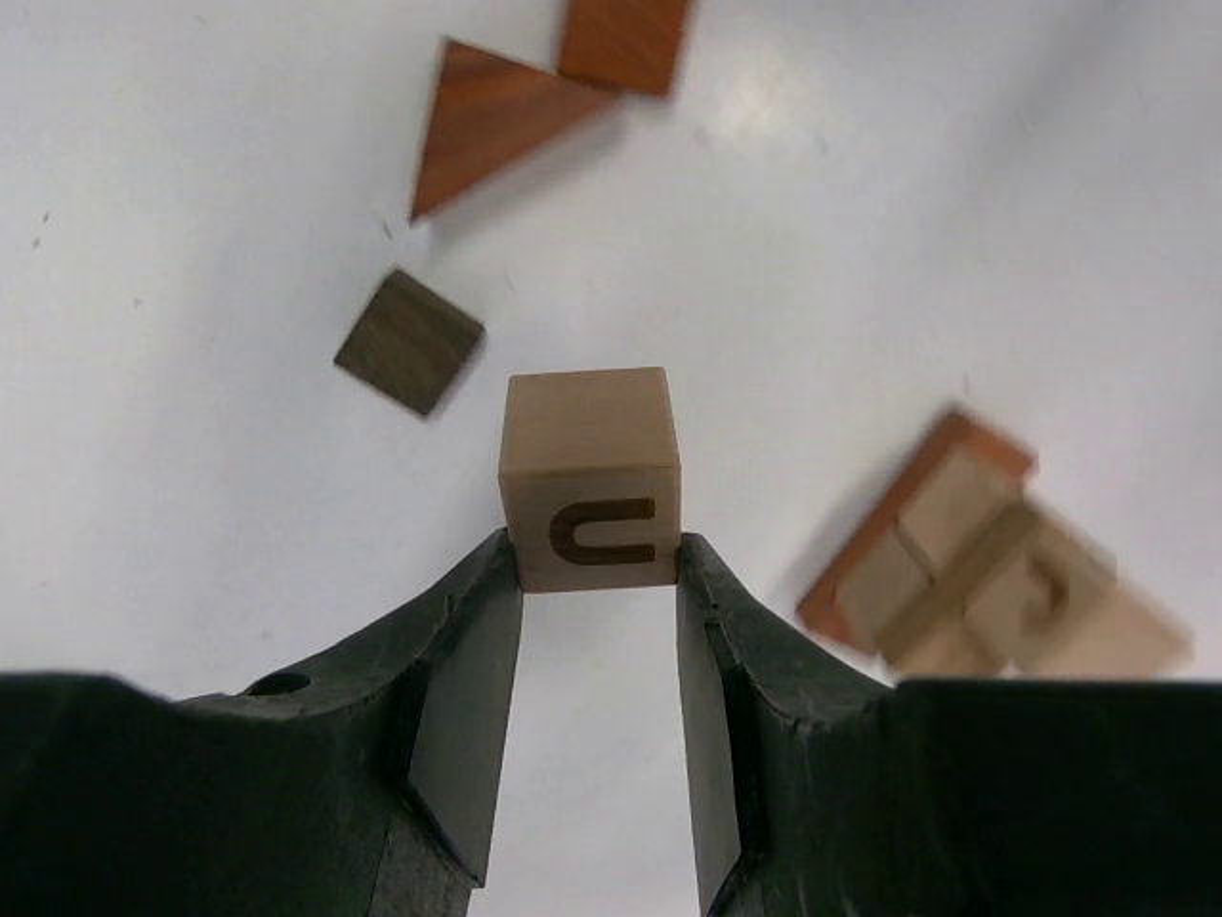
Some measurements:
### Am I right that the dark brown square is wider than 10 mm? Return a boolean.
true

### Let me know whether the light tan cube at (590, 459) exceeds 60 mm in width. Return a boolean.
false

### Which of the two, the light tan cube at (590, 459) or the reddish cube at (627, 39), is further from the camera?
the reddish cube

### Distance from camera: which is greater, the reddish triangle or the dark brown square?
the dark brown square

